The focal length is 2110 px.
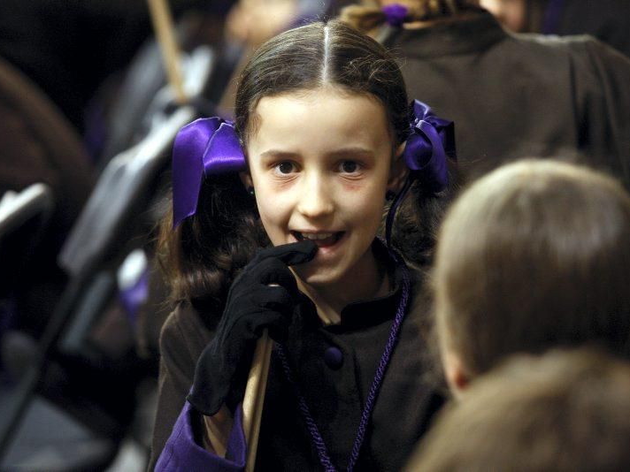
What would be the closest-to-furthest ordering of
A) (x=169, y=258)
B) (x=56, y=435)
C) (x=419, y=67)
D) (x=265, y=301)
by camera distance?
1. (x=265, y=301)
2. (x=169, y=258)
3. (x=419, y=67)
4. (x=56, y=435)

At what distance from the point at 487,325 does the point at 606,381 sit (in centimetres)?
32

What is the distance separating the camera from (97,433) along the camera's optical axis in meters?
4.91

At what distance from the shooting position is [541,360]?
1.67 metres

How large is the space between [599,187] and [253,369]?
69cm

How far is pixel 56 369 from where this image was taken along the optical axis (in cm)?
524

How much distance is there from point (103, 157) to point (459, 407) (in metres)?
5.78

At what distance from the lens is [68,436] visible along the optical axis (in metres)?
4.78

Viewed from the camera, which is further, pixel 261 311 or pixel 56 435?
pixel 56 435

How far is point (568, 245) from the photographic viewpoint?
1.83 m

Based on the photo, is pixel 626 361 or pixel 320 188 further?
pixel 320 188

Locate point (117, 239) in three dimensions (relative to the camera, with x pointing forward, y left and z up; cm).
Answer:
(482, 45, -1)

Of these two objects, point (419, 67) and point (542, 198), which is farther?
point (419, 67)

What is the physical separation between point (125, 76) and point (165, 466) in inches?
243

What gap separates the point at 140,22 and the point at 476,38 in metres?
4.86

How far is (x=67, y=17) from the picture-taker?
7380mm

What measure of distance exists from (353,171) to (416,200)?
272 mm

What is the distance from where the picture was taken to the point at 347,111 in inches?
98.2

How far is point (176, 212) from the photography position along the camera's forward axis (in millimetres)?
2729

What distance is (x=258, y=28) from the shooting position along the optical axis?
684 cm

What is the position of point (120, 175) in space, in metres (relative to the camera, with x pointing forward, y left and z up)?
(4.99, 0.46, 0.14)

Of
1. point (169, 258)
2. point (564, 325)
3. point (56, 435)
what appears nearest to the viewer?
point (564, 325)

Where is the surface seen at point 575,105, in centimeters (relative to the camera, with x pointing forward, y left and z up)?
(400, -49, 25)
